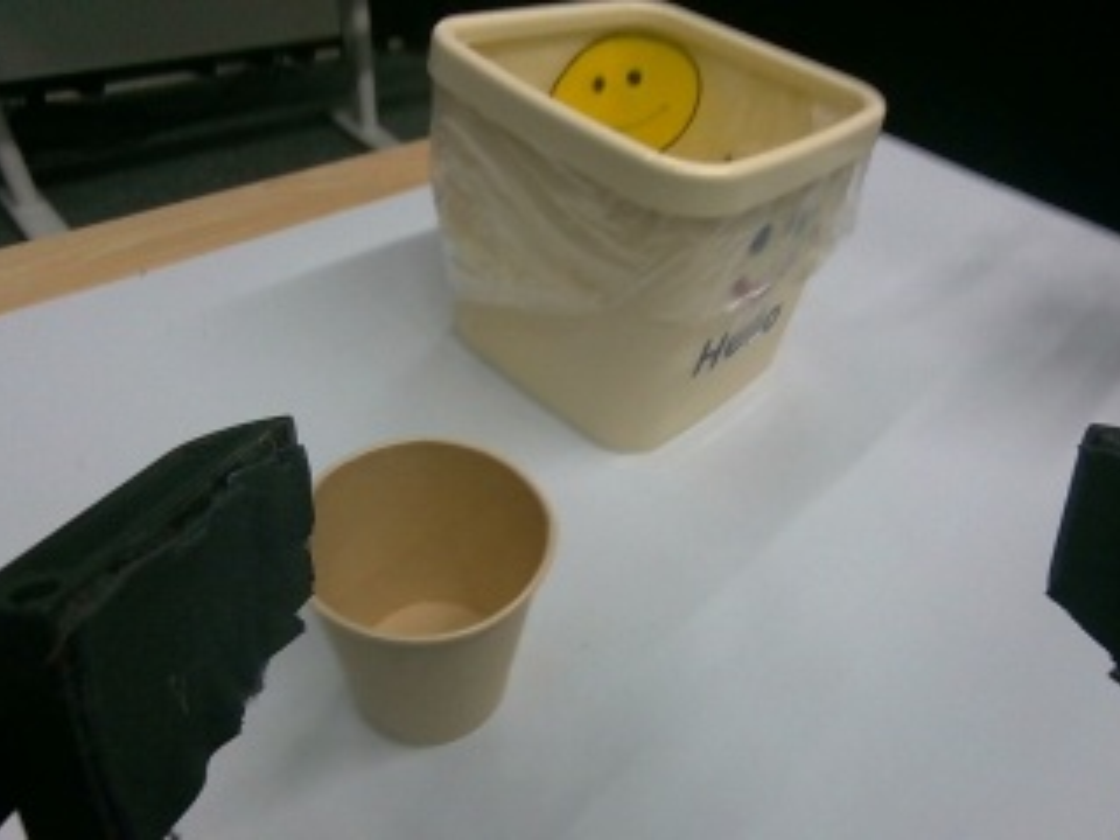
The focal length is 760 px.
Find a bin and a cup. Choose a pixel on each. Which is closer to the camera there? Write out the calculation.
Bin: pixel (589, 246), depth: about 29.7 cm
Cup: pixel (432, 537), depth: about 26.7 cm
Comparison: 26.7 < 29.7
Closer to the camera: cup
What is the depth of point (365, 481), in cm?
23.9
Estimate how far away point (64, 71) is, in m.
1.48
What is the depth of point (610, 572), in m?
0.31
